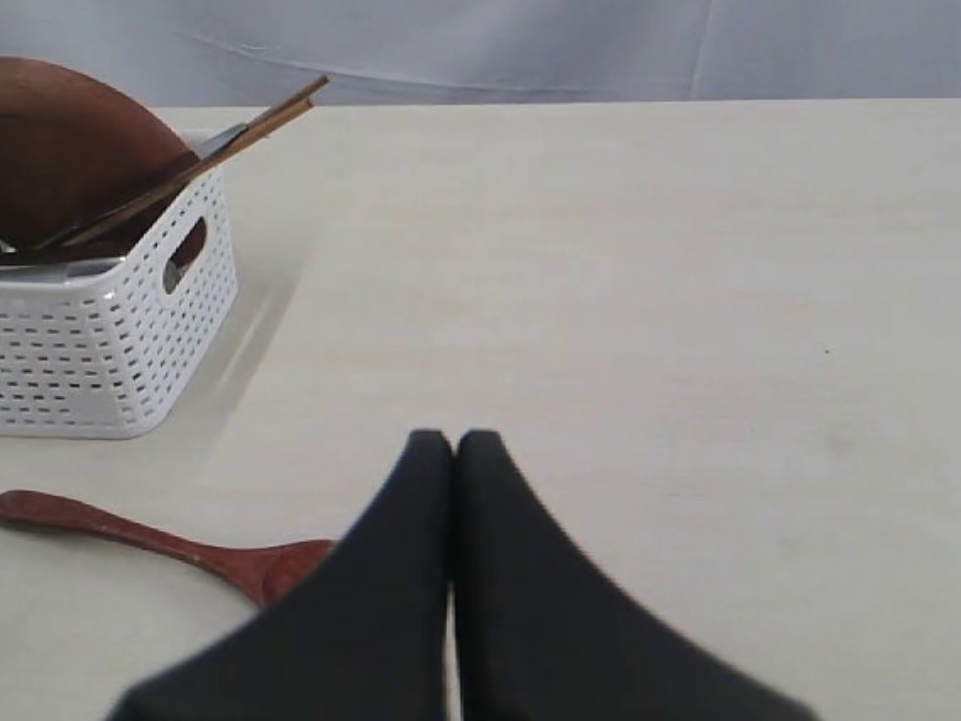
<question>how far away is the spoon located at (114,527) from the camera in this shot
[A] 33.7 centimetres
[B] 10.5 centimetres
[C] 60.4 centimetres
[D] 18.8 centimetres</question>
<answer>[A] 33.7 centimetres</answer>
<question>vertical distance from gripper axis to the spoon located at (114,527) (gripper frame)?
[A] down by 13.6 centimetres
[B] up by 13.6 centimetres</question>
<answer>[A] down by 13.6 centimetres</answer>
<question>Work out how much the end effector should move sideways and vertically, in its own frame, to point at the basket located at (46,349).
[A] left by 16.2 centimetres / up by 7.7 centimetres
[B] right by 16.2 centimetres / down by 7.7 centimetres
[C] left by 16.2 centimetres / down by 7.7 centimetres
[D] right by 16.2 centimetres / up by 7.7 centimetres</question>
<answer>[C] left by 16.2 centimetres / down by 7.7 centimetres</answer>
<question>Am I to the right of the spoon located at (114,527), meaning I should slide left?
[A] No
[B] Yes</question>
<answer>[B] Yes</answer>
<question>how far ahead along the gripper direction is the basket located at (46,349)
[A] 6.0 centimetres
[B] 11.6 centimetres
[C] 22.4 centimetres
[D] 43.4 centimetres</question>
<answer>[C] 22.4 centimetres</answer>
